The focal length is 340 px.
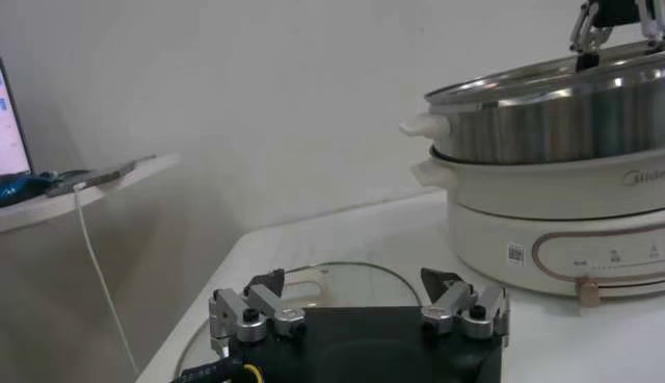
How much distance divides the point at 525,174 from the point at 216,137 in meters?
0.608

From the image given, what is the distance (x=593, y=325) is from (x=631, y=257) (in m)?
0.069

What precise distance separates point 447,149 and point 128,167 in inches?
19.08

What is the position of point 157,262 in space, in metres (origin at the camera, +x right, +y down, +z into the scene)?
(-0.431, 0.164, 0.819)

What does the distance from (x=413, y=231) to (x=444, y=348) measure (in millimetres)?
447

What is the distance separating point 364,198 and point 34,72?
747 mm

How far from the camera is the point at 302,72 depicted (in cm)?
69.0

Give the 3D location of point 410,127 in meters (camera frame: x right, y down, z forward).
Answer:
(0.088, -0.078, 0.398)

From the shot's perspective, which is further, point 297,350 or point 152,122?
point 152,122

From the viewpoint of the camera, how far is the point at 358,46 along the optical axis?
0.671 m

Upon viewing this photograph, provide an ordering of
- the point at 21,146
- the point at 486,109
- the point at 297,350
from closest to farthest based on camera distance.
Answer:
the point at 297,350, the point at 486,109, the point at 21,146

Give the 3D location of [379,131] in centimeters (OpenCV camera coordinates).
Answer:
(9.2, -13.2, 71.7)

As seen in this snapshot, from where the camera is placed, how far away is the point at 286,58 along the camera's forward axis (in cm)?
68.4

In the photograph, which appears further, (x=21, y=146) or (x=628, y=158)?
(x=21, y=146)

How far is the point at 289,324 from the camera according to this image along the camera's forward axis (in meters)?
0.155

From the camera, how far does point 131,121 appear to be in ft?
2.396

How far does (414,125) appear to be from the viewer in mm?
402

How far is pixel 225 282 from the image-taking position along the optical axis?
56.2 centimetres

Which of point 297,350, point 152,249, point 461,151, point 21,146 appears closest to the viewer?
point 297,350

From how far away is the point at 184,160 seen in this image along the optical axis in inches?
29.48

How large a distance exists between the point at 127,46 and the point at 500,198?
75.1 cm

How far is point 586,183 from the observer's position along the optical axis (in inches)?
11.55

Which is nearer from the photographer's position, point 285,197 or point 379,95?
point 379,95
